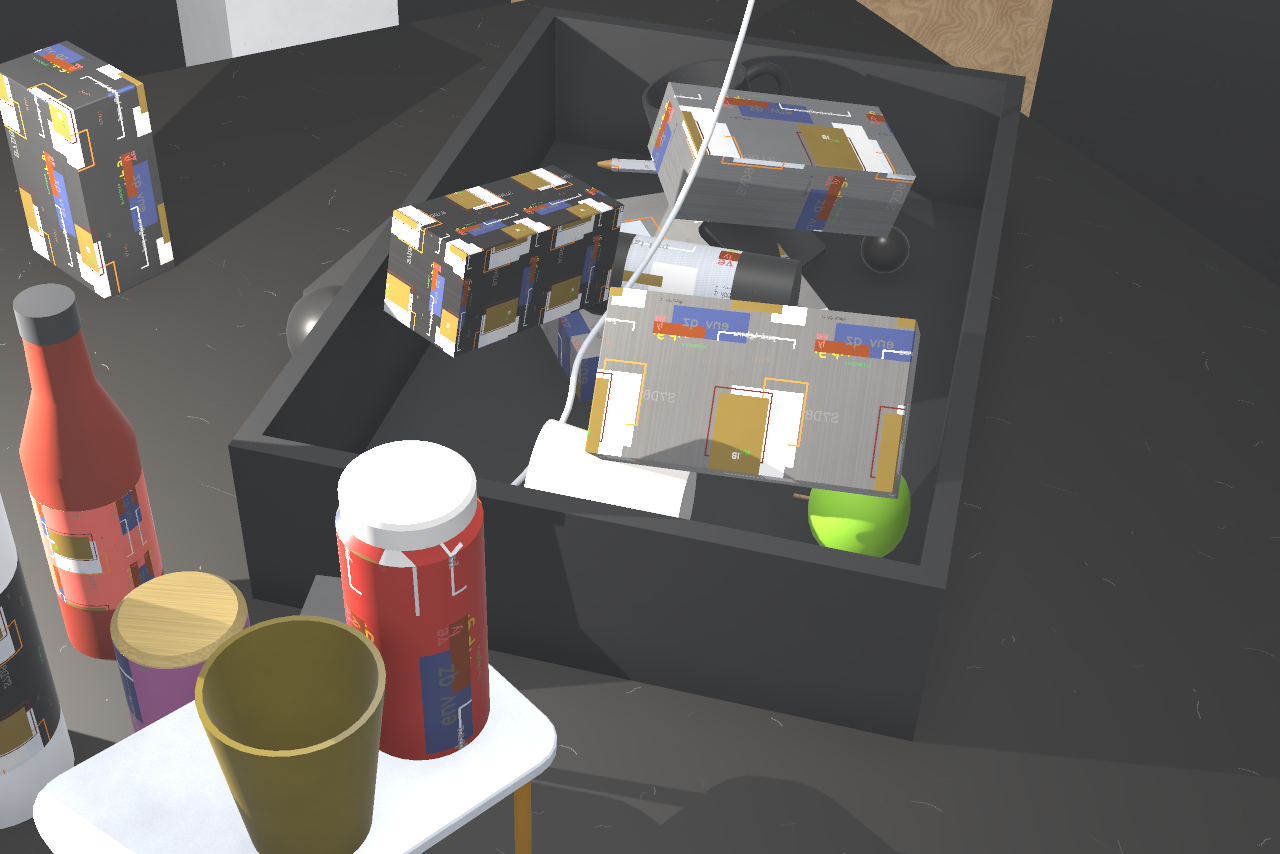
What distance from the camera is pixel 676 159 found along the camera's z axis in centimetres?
117.0

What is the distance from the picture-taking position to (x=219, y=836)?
2.382 ft

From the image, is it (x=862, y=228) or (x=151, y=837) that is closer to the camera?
(x=151, y=837)

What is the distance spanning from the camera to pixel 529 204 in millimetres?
1039

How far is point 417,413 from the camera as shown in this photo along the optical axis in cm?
112.3

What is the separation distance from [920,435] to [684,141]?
0.873 feet

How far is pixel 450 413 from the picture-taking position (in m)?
1.124

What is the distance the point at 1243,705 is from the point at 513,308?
1.633 ft

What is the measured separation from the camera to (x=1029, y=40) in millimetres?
2280

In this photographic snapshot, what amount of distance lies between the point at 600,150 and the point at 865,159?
30.4cm

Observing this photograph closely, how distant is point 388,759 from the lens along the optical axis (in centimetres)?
76.3

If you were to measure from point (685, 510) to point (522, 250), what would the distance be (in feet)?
0.621

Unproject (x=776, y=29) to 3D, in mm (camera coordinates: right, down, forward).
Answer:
(136, -395, 1619)

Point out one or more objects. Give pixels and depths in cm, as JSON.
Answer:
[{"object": "ball", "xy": [885, 251], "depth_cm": 125.4}, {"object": "box", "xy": [86, 167], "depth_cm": 115.3}]

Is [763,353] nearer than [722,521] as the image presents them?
Yes

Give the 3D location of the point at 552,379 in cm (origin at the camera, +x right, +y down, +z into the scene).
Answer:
(-6.2, -3.4, 115.8)

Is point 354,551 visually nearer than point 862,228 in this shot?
Yes

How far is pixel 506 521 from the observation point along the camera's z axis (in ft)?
2.918
